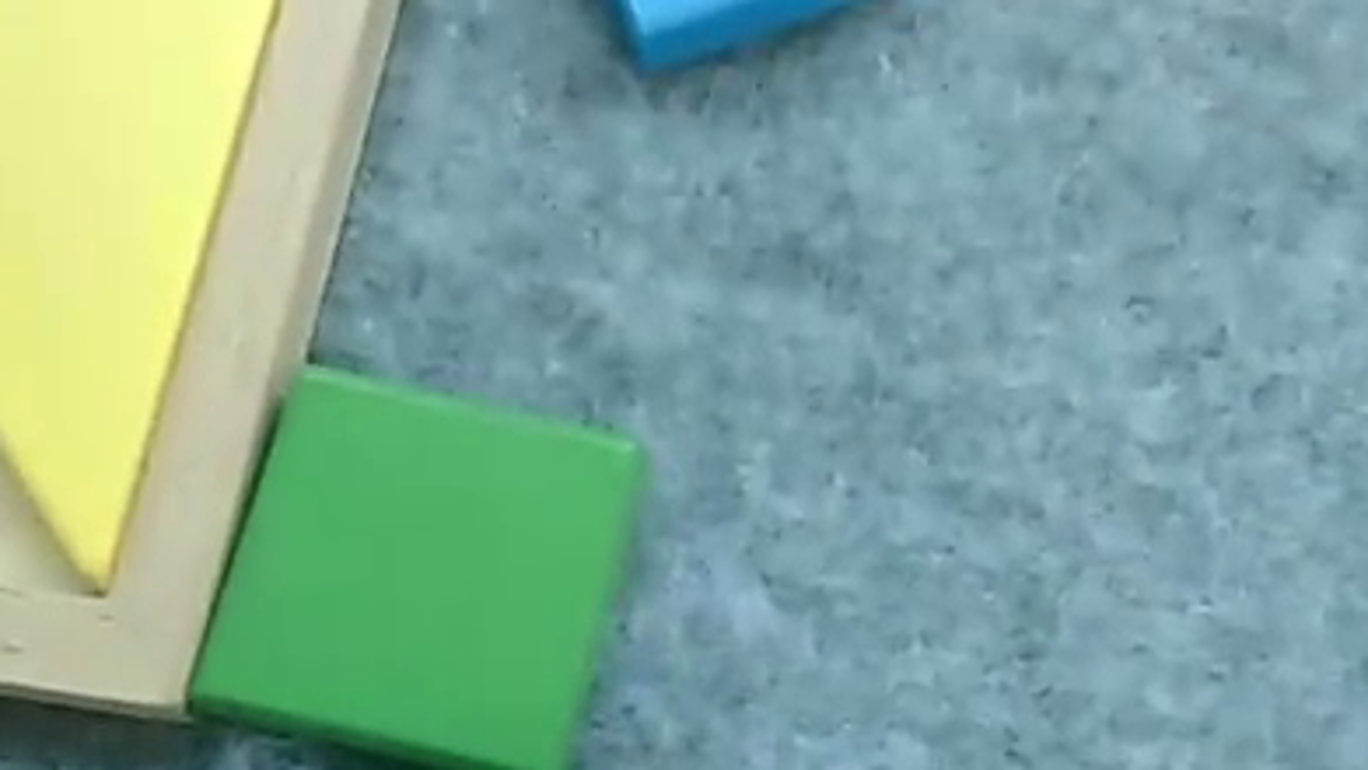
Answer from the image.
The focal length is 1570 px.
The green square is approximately 1.4 inches in width.
